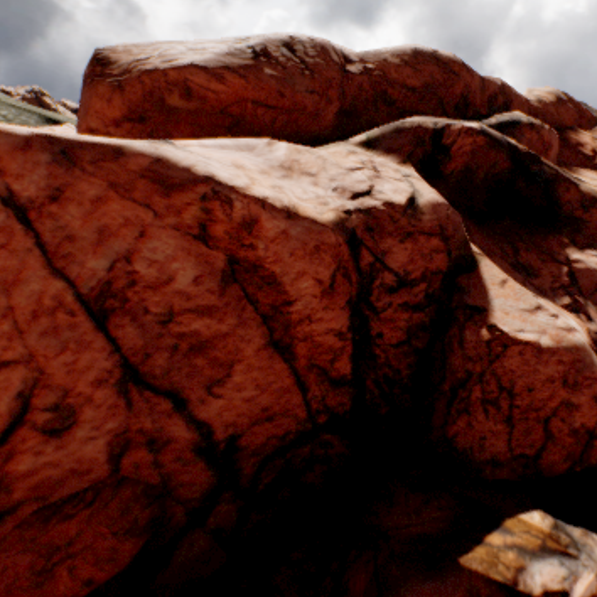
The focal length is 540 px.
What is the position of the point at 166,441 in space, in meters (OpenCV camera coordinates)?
(-3.15, 3.36, 14.05)

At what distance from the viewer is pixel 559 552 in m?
11.6

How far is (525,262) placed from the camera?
59.6ft

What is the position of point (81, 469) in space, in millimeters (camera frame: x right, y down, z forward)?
(-4649, 3621, 12832)

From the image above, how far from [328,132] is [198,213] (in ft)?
42.6

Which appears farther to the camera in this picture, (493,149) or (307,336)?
(493,149)

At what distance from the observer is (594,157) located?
29.9 metres

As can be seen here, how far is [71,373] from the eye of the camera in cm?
1254

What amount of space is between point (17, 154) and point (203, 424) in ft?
25.1

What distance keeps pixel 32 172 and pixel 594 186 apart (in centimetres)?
2377

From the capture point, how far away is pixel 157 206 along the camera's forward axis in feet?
45.1

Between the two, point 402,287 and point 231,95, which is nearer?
point 402,287

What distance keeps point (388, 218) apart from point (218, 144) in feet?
20.9

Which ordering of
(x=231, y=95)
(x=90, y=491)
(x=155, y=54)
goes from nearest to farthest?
(x=90, y=491), (x=231, y=95), (x=155, y=54)

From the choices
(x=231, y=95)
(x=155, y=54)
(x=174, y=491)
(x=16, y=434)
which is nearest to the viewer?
(x=16, y=434)

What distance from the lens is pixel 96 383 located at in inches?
508

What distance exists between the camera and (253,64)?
2280 centimetres

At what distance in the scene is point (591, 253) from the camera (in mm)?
19065

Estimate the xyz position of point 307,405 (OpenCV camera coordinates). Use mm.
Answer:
(334, 2909, 15691)

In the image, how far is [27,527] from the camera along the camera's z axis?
12.1 metres

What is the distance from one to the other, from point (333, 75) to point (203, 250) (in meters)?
14.5

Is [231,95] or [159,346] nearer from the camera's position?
[159,346]

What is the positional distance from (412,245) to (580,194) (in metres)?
9.83
